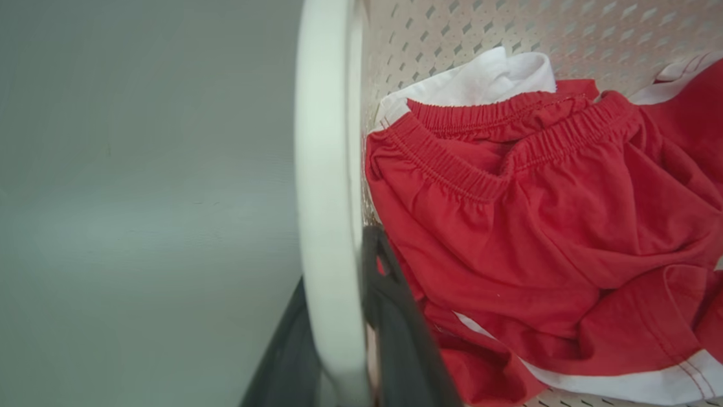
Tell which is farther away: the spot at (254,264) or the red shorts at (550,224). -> The spot at (254,264).
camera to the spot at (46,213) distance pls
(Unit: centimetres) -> About 32.9 centimetres.
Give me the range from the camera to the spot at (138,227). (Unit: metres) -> About 0.342 metres.
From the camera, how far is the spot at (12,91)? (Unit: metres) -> About 0.327 metres.
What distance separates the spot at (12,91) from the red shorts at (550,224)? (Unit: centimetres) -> About 53.2 centimetres.
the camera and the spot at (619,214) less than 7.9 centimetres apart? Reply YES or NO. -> NO.
